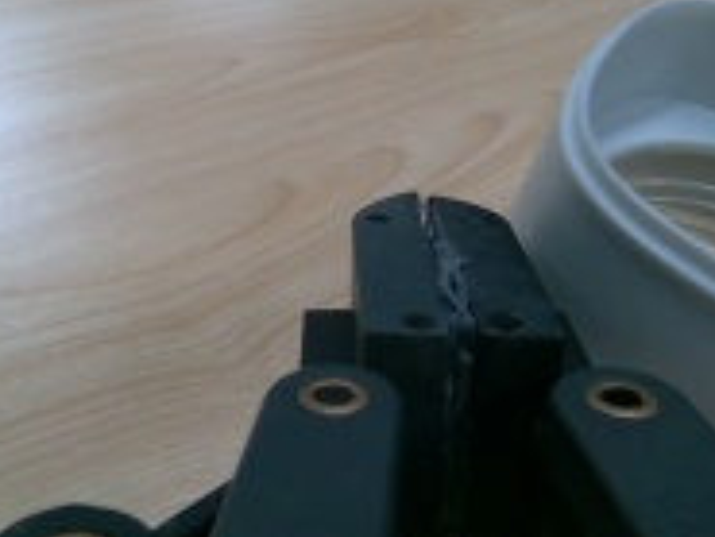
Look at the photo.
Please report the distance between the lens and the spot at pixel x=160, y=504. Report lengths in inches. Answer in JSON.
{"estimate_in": 6.3}
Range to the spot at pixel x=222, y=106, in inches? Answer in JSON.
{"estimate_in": 10.1}
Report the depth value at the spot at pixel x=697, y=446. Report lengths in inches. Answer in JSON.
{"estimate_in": 2.7}
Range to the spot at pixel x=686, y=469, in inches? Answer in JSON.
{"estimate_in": 2.6}
